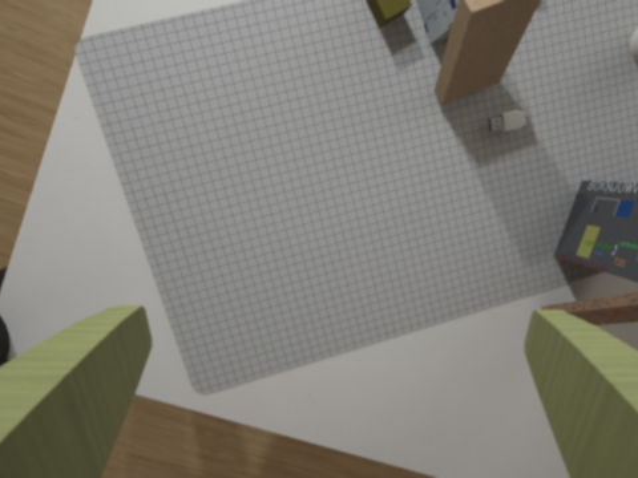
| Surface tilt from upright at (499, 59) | 27 degrees |
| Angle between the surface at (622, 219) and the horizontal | 90 degrees |
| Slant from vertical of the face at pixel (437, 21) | 0 degrees |
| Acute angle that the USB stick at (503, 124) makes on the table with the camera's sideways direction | 12 degrees |
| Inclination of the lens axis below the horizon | 79 degrees |
